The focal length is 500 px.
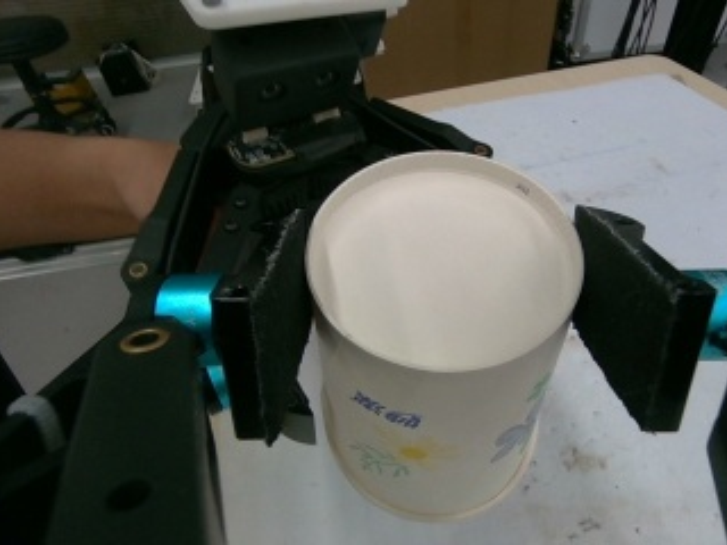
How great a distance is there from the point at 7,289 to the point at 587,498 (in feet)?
4.955

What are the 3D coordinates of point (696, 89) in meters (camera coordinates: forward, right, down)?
(0.549, 0.392, -0.216)

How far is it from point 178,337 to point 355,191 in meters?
0.050

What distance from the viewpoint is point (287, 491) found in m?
0.245

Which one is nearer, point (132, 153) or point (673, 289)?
point (673, 289)

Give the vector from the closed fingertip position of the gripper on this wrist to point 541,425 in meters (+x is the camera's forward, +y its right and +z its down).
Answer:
(0.141, 0.076, 0.074)

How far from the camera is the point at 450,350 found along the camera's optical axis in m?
0.083

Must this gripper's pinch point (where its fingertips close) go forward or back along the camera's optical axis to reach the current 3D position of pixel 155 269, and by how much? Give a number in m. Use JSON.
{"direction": "forward", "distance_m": 0.035}

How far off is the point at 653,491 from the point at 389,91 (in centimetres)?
188.7

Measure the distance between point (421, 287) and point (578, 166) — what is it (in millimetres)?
389

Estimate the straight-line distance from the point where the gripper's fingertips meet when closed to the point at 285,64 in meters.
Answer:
0.090

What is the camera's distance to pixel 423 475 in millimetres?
107

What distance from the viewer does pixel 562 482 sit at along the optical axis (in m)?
0.230

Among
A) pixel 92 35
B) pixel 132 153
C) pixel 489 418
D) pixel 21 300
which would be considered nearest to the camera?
pixel 489 418

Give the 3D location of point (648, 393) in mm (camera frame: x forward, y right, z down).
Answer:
(75, 46, 19)

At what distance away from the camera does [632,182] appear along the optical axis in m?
0.398

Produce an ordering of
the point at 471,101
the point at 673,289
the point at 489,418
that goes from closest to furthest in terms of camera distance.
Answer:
1. the point at 673,289
2. the point at 489,418
3. the point at 471,101

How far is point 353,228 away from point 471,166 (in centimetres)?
2.9

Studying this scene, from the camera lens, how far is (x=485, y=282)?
90mm

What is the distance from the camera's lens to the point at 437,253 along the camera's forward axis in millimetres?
94

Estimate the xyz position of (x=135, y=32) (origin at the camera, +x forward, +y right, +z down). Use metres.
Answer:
(2.273, -1.012, -1.071)

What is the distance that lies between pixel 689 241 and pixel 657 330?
1.087 feet

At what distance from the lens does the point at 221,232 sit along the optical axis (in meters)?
0.158

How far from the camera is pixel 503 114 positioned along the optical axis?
50.6 cm

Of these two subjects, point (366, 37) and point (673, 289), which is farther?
point (366, 37)

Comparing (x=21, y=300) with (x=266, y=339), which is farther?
(x=21, y=300)

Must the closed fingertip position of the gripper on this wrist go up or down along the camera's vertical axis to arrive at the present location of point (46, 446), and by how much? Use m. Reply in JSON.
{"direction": "down", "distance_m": 0.017}
